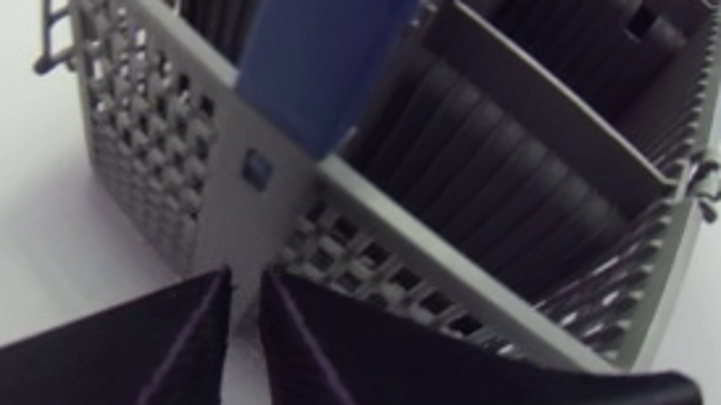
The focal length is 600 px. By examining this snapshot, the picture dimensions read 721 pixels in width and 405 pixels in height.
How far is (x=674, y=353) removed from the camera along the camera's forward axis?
0.815 feet

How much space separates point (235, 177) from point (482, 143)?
0.070 meters

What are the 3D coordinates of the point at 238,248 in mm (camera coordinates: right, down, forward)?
(-29, 11, 141)

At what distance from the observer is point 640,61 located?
0.214m

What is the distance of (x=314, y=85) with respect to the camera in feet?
0.302

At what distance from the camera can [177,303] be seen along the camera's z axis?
83 millimetres

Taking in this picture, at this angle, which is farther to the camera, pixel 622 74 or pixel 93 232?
pixel 622 74

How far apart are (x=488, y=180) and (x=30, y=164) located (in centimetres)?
15.8

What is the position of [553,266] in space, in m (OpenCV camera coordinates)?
(0.055, 0.019, 0.164)

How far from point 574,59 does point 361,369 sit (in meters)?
0.202

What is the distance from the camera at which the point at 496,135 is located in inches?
6.13

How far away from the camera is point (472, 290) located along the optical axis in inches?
3.98

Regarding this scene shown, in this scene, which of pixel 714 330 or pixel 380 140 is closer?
pixel 380 140

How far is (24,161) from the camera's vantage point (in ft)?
0.632

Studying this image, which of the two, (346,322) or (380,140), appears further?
(380,140)

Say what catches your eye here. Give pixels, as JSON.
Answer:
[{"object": "basket", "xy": [196, 80]}]

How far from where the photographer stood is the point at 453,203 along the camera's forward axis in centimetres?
17.2
